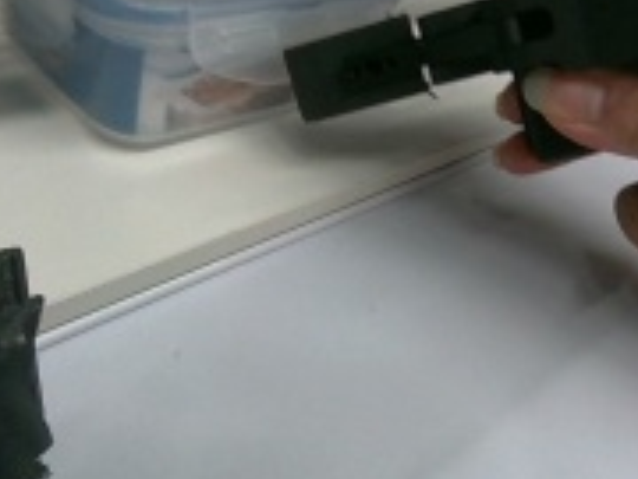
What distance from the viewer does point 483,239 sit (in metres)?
0.273

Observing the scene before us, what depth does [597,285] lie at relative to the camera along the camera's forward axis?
26.9 centimetres

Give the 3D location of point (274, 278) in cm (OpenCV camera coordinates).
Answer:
(-1.3, 1.2, 23.3)

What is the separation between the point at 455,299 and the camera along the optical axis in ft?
0.801

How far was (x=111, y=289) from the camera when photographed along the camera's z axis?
0.659 ft

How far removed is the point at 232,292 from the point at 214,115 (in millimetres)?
63

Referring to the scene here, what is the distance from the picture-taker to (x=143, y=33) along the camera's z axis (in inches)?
8.55

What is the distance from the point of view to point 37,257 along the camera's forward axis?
19.8 centimetres

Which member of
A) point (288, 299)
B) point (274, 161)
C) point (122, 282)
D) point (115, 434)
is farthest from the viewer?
point (274, 161)

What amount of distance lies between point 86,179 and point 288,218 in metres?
0.061

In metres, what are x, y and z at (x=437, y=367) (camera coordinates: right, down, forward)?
(0.034, 0.037, 0.220)

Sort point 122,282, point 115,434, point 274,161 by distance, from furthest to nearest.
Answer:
point 274,161 → point 122,282 → point 115,434

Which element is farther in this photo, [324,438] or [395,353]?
[395,353]

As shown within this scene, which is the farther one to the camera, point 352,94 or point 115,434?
point 352,94

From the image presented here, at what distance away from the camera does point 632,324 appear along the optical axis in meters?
0.256

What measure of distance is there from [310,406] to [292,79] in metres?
0.100

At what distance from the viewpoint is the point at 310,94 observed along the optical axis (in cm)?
23.7

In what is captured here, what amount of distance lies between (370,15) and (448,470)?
156 millimetres

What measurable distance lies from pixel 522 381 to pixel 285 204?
0.292ft

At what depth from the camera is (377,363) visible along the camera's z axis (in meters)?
0.216

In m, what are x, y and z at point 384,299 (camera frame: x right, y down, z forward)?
(0.020, 0.019, 0.237)

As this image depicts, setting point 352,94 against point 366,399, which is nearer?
point 366,399

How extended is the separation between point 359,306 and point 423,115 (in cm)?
10.2
